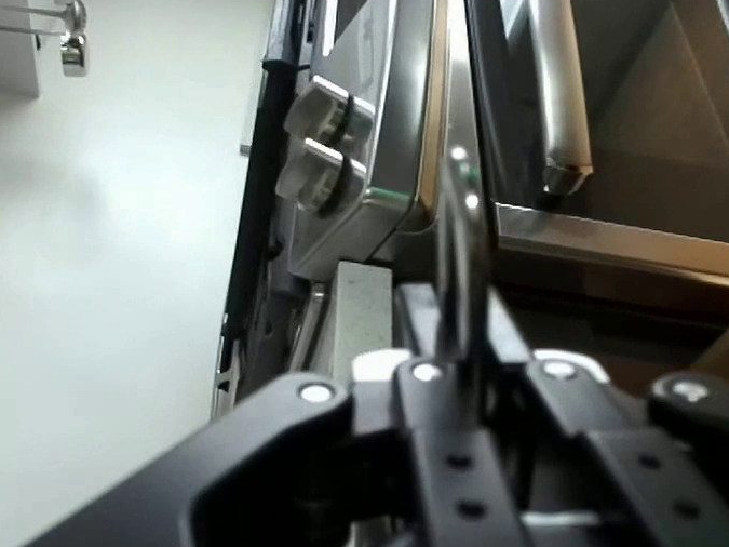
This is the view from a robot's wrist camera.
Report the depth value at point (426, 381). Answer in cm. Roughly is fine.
13 cm.
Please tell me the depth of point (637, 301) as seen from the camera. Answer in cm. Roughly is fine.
61 cm.
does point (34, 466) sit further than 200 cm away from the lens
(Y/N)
N.
